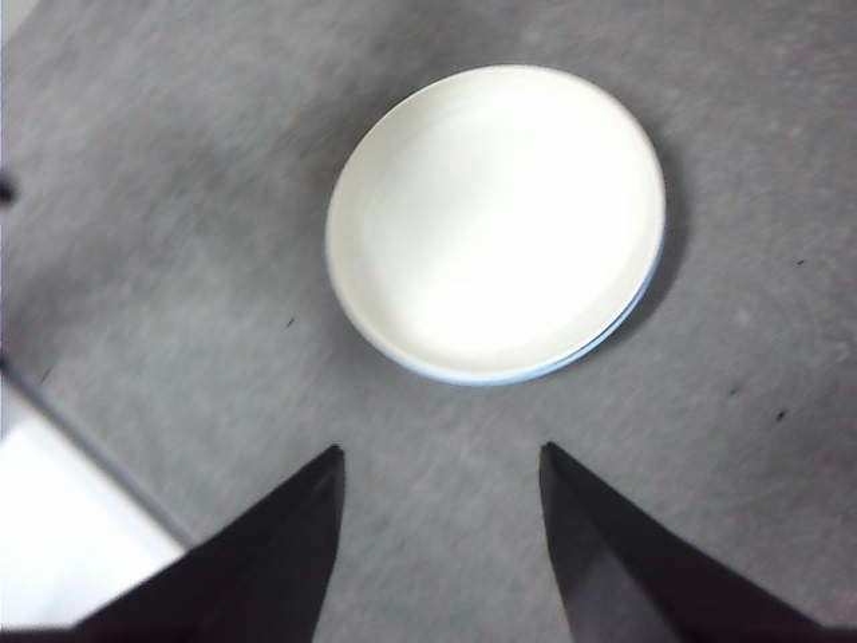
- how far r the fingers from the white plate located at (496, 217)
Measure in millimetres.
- 283 millimeters
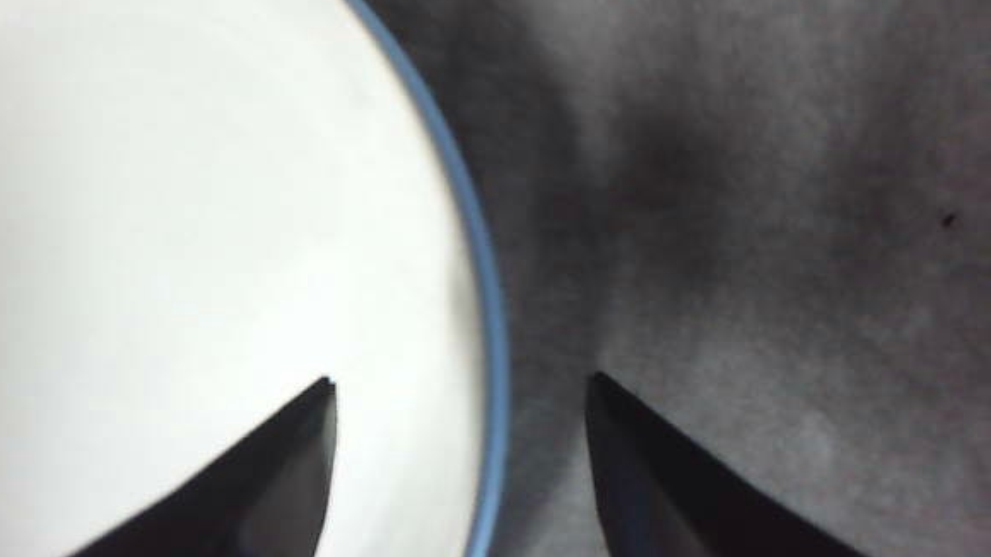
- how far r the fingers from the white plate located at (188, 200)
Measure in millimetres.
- 91 millimeters
